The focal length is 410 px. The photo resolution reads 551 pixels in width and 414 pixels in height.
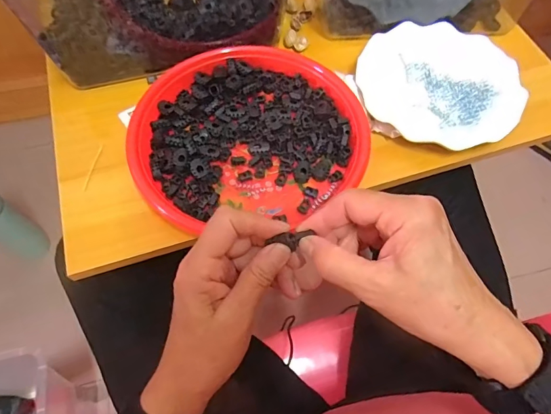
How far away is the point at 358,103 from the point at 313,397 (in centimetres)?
33.1

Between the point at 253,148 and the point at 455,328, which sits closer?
the point at 455,328

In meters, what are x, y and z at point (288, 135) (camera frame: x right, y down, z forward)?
(0.014, -0.075, 0.428)

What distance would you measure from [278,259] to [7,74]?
1.067 meters

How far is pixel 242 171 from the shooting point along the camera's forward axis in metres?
0.416

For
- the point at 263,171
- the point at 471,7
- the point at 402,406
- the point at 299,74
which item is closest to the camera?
the point at 402,406

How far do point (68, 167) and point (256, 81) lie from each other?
228 millimetres

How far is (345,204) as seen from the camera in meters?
0.254

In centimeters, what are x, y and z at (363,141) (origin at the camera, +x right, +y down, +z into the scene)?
(9.0, -6.7, 41.6)

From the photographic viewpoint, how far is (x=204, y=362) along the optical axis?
24.2 cm

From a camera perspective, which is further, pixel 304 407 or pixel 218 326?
pixel 304 407

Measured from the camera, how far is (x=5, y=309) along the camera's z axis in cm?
113.0

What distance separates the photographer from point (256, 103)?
457 mm

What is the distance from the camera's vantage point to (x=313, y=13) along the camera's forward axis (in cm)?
53.4

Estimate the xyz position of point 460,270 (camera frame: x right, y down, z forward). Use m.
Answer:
(0.105, 0.036, 0.231)

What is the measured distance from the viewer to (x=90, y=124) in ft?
1.628

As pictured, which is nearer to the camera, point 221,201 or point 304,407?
point 221,201

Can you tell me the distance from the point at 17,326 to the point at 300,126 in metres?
1.114

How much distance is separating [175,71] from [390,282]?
35.2cm

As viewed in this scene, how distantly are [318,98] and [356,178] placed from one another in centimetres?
11.7

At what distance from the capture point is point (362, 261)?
24.4 cm

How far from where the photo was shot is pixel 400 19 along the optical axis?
51.0 centimetres

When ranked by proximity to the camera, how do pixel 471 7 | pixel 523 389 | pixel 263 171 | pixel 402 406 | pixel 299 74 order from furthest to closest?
pixel 471 7
pixel 299 74
pixel 263 171
pixel 402 406
pixel 523 389
